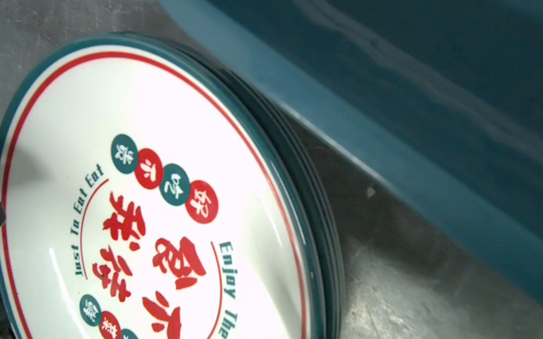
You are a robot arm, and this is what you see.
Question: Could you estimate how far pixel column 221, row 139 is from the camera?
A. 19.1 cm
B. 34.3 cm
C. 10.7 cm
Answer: C

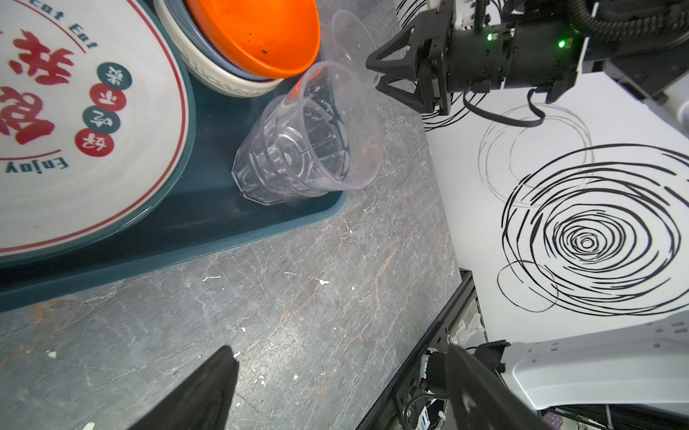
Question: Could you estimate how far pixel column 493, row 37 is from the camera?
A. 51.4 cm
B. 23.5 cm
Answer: B

